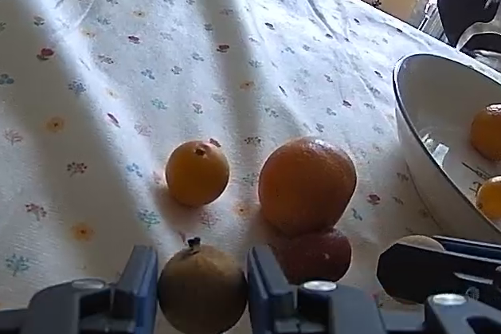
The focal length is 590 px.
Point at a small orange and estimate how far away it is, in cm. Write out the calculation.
Location: (196, 171)
Edges: (197, 140), (197, 206)
Apparent span = 206 - 140 = 66 px
Physical span ≈ 2.6 cm
Distance = focal length · physical span / apparent span = 590 · 2.6 / 66 = 23.2 cm
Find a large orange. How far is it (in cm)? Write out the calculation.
Location: (307, 182)
Edges: (281, 233), (326, 142)
Apparent span = √((326 - 281)² + (233 - 142)²) = 102 px
Physical span ≈ 3.9 cm
Distance = focal length · physical span / apparent span = 590 · 3.9 / 102 = 22.6 cm
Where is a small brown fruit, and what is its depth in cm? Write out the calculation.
Location: (201, 283)
Edges: (180, 331), (224, 252)
Apparent span = √((224 - 180)² + (331 - 252)²) = 90 px
Physical span ≈ 2.1 cm
Distance = focal length · physical span / apparent span = 590 · 2.1 / 90 = 13.8 cm
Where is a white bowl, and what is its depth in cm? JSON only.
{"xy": [440, 92], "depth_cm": 36.8}
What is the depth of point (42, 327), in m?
0.08
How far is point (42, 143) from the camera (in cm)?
22.2
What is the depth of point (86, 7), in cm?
32.0
